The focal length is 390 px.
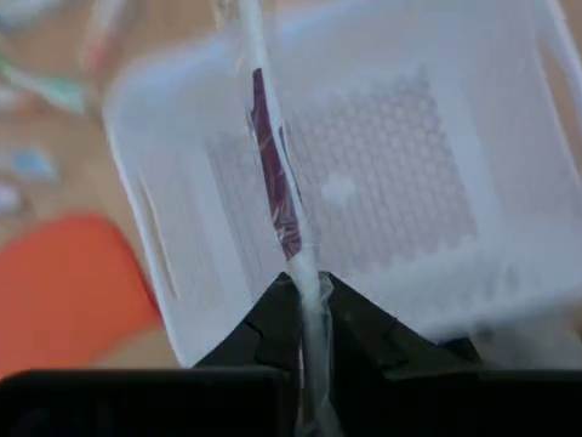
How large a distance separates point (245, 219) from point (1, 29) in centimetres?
22.0

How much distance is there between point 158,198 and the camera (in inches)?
9.97

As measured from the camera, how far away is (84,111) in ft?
0.843

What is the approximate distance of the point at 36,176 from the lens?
258 mm

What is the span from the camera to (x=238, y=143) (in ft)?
0.824

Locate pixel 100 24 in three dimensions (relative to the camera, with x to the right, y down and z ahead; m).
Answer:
(-0.130, -0.132, 0.256)

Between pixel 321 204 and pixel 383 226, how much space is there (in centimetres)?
4.0

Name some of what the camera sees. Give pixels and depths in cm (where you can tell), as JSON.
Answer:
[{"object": "white mesh basket", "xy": [554, 231]}, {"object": "wrapped toothbrush", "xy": [303, 291], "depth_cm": 9.2}]

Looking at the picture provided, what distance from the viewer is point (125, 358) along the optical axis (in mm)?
254

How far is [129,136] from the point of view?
0.255 metres

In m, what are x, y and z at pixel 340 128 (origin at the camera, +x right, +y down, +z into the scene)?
(0.030, -0.057, 0.248)

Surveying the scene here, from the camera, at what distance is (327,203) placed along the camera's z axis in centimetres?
24.8

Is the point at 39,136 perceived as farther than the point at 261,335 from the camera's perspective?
Yes

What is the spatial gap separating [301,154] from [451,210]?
0.098 meters

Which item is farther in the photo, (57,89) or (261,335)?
(57,89)

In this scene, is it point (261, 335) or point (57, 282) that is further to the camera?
point (57, 282)

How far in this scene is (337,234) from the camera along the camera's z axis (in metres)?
0.247

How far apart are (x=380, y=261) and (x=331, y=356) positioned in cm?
17.1
